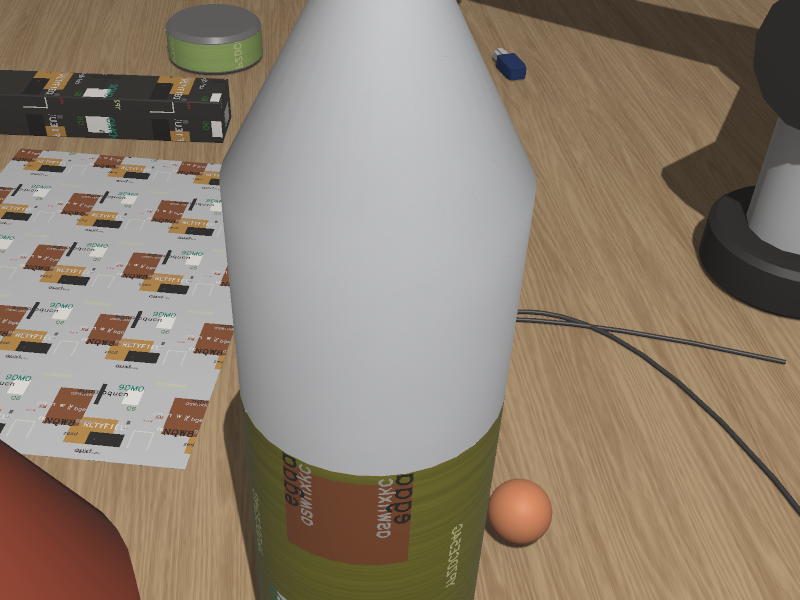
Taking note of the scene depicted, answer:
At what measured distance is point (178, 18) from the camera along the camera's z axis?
83.0 centimetres

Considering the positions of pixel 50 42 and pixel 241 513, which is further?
pixel 50 42

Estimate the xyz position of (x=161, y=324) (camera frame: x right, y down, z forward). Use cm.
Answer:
(-14.4, 1.5, 55.7)

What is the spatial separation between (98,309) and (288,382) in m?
0.344

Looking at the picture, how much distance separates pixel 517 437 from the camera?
49.7 cm

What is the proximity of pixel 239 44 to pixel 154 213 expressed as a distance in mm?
232

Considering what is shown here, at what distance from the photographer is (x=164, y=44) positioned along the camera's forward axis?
86.9cm

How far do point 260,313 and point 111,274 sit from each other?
1.228 feet

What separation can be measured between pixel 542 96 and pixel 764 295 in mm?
312

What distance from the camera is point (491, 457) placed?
305 millimetres

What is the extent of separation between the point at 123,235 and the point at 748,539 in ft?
1.411

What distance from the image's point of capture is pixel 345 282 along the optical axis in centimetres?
22.8

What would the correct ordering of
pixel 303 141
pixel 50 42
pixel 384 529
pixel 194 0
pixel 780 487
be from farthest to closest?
pixel 194 0
pixel 50 42
pixel 780 487
pixel 384 529
pixel 303 141

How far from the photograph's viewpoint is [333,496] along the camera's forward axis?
0.280 metres

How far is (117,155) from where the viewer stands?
0.709m

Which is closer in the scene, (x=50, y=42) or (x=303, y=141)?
(x=303, y=141)

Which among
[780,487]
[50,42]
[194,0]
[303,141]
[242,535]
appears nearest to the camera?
[303,141]

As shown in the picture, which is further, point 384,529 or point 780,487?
point 780,487

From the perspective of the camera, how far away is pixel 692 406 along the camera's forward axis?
0.520m

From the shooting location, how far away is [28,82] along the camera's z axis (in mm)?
722

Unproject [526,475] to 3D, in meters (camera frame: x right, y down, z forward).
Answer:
(0.065, 0.090, 0.476)

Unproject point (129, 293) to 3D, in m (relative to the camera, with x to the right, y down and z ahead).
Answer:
(-0.170, -0.004, 0.579)

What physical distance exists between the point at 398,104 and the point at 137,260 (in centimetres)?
42.5
